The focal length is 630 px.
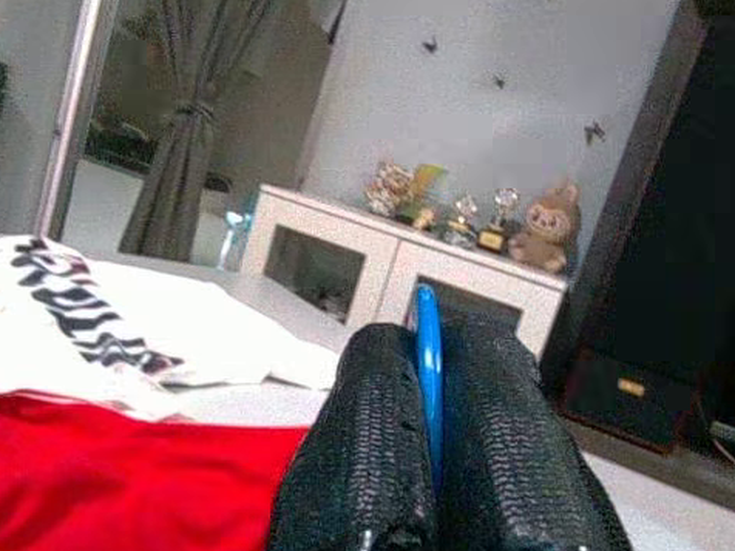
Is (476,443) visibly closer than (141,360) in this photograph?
Yes

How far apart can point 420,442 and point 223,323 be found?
2.580ft

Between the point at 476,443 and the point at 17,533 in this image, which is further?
the point at 17,533

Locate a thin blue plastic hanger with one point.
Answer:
[425, 366]

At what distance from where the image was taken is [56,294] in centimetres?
76.6

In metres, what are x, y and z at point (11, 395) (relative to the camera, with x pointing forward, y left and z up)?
(0.477, 0.275, -0.093)

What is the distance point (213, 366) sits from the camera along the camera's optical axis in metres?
0.69

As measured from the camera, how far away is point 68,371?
0.57m

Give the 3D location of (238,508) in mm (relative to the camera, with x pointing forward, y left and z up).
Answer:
(427, 89, -161)

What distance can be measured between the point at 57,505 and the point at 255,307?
0.69 m

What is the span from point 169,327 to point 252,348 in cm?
10.5

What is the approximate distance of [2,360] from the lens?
0.55m

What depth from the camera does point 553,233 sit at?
1.54m

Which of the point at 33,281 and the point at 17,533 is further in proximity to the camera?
the point at 33,281

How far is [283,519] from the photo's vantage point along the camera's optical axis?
6.2 centimetres

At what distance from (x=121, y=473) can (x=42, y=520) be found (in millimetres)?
83

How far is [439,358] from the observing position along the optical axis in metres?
0.08

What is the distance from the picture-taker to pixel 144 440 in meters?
0.48
